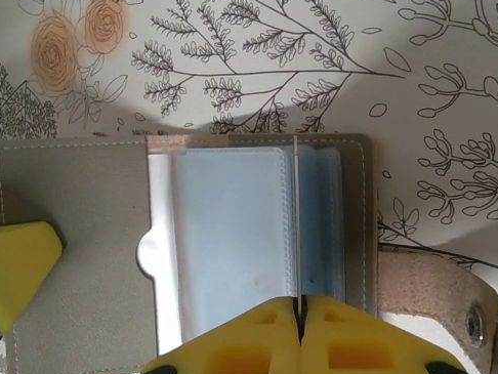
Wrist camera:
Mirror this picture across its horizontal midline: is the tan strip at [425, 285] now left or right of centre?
right
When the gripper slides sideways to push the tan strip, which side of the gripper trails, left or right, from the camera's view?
left
